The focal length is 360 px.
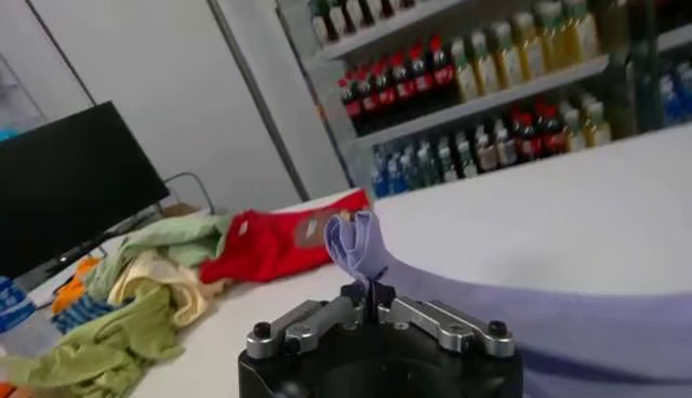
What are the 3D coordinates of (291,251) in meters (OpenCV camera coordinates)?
(-0.090, 0.076, 0.583)

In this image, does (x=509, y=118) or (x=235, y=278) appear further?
(x=509, y=118)

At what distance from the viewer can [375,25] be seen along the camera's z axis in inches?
48.72

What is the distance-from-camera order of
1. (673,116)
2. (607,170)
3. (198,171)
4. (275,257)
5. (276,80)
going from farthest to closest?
(198,171) > (276,80) > (673,116) > (275,257) > (607,170)

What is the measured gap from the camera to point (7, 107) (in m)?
2.53

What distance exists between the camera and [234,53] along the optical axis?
79.67 inches

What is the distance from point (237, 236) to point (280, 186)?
178.5 cm

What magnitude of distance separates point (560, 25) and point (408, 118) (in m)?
0.55

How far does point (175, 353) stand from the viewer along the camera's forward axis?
0.49m

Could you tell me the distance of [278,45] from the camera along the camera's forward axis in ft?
6.52

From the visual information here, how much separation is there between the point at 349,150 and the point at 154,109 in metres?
1.62

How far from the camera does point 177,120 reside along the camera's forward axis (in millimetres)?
2339

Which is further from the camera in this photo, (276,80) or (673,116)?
(276,80)

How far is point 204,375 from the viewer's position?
16.94 inches

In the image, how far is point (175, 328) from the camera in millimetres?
543

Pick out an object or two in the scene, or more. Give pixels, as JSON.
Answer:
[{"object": "lavender fabric", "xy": [358, 251]}]

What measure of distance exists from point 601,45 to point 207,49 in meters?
1.92

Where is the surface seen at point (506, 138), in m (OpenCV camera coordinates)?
(0.575, -0.236, 1.275)
